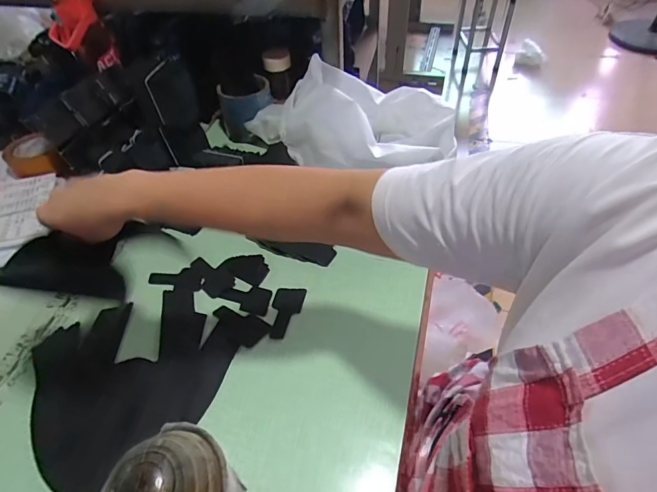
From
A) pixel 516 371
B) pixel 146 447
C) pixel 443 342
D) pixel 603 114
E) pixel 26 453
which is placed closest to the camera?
pixel 516 371

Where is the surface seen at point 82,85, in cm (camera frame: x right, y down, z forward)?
(-46.4, -30.2, 78.8)

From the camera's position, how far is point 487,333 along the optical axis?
1107 mm

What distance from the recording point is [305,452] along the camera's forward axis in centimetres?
48.6

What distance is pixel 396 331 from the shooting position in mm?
578

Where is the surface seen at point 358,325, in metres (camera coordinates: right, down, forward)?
(0.043, 0.113, 0.588)

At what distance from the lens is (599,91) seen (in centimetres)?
234.4

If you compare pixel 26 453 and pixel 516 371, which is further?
pixel 26 453

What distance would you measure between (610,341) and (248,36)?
821 millimetres

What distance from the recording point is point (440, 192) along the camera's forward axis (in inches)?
12.13

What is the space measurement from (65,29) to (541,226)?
2.924 ft

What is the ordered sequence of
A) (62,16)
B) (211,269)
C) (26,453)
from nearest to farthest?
(26,453)
(211,269)
(62,16)

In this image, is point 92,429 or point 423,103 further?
point 423,103

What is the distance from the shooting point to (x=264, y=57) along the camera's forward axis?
86.2cm

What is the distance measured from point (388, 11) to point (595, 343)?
8.589ft

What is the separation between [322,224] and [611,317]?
242mm

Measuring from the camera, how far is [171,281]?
0.655 m

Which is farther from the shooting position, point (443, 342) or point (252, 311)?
point (443, 342)

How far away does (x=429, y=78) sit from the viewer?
8.308 feet

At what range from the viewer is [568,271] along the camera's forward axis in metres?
0.233

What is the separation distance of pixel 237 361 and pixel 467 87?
8.158ft

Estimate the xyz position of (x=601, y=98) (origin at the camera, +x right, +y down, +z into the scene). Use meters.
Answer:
(1.505, -0.812, 2.298)

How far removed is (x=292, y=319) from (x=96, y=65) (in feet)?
2.160
